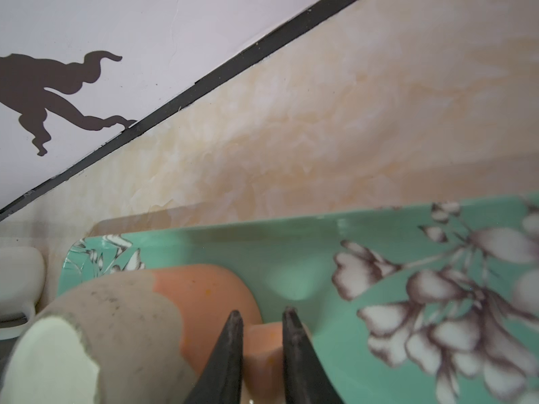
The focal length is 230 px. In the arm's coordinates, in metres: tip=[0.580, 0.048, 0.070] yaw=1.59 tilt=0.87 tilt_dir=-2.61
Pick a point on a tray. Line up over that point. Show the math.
Tray: at (442, 296)
Where the gripper would land: (303, 305)
Gap right in the image ≈ 0.068 m
Gap up in the image ≈ 0.010 m
Image right, in the arm's axes = (cos(yaw), sin(yaw)) = (cos(1.59), sin(1.59)) = (-0.019, 1.000)
Image up, in the arm's axes = (-sin(yaw), cos(yaw)) = (-1.000, -0.019)
Move = gap right × image right + gap up × image up = 0.068 × (-0.019, 1.000) + 0.010 × (-1.000, -0.019) = (-0.011, 0.068) m
Target = tip + move = (0.580, 0.048) + (-0.011, 0.068) = (0.569, 0.116) m
Length of the move = √((-0.011)² + 0.068²) = 0.069 m
Lined up before the move (within 0.02 m)? 0.069 ≥ 0.02, so no
